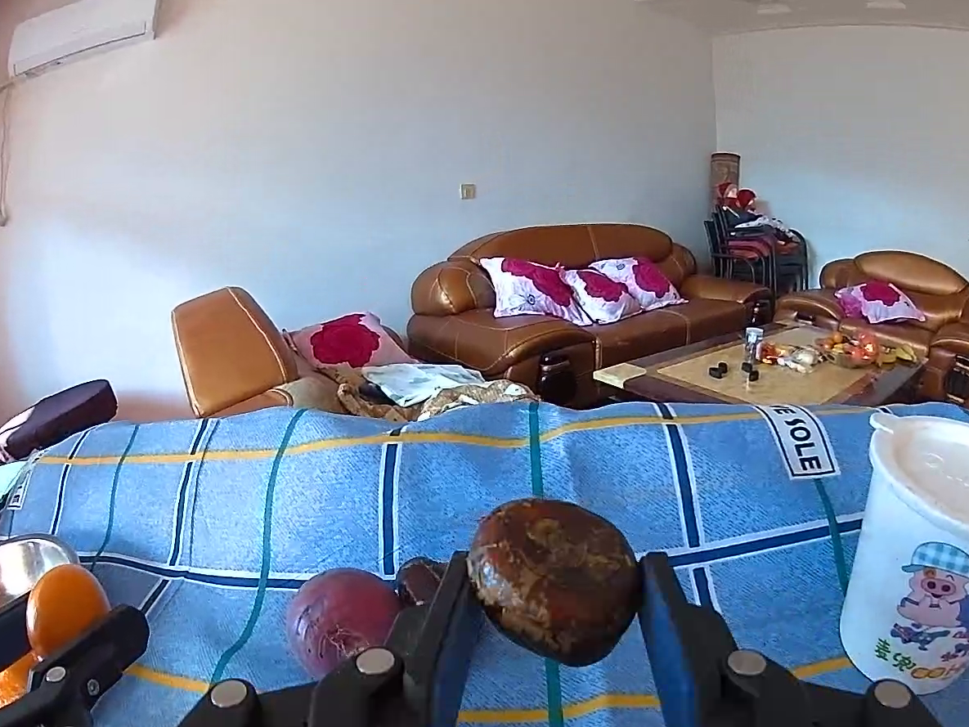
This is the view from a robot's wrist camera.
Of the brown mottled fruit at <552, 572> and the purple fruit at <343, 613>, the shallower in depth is the brown mottled fruit.
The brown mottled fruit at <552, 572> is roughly 39 millimeters across.
